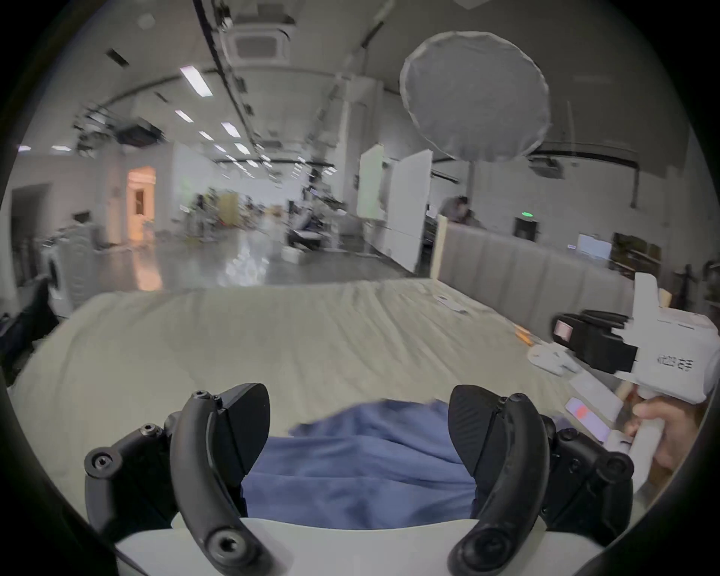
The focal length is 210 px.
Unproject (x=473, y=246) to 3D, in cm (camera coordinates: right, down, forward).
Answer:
(56.3, -21.1, 95.1)

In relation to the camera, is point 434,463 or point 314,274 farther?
point 314,274

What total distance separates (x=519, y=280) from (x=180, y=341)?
1.215 m

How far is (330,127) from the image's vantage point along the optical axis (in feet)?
18.602

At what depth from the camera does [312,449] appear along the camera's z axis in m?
0.275

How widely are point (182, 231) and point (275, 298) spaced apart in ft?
20.910

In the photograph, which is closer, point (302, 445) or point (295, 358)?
point (302, 445)

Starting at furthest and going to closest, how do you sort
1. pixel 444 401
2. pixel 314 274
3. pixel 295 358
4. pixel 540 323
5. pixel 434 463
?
pixel 314 274, pixel 540 323, pixel 295 358, pixel 444 401, pixel 434 463

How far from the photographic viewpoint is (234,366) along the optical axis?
1.379 feet

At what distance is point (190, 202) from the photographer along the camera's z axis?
490.2 cm

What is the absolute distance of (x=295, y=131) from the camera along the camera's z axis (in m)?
5.916

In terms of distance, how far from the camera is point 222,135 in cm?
488.1

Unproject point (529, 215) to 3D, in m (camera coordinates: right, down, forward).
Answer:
(5.147, -2.241, 4.899)

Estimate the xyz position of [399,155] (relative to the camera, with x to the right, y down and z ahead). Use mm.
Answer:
(1265, -4280, 5948)

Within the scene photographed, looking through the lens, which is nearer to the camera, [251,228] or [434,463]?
[434,463]

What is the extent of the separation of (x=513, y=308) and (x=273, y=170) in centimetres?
787.7

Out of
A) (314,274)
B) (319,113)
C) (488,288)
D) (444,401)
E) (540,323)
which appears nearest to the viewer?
(444,401)

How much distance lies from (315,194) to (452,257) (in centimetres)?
332.6

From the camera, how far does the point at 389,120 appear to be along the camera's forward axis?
17.497 ft

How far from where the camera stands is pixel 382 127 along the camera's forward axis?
5.346 m

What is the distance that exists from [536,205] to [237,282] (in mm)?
7457

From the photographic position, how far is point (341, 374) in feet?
1.510

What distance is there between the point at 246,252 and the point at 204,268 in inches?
41.16
